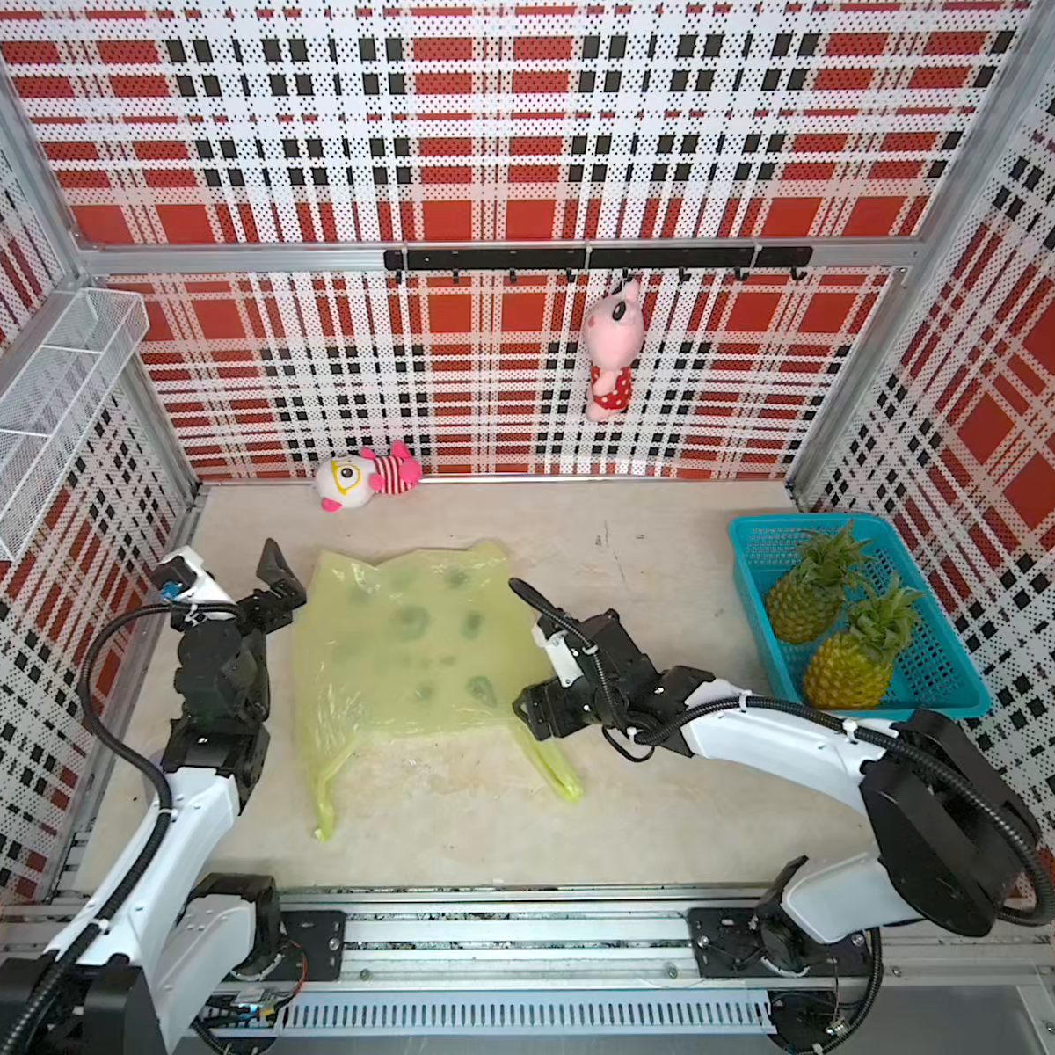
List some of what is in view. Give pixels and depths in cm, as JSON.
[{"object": "pink hanging plush toy", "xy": [611, 329], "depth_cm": 92.3}, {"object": "white pink plush bird", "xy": [343, 483], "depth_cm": 114.2}, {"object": "black hook rail", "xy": [511, 262], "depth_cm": 89.9}]
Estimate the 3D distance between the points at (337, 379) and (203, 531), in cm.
37.6
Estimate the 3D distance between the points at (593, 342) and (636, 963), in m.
0.800
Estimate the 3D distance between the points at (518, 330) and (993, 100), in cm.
64.0
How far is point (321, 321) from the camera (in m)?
1.017
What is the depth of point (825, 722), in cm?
52.0
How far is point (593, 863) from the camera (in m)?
0.808
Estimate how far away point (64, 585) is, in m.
0.906
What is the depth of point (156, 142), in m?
0.819
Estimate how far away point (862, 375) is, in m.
1.052
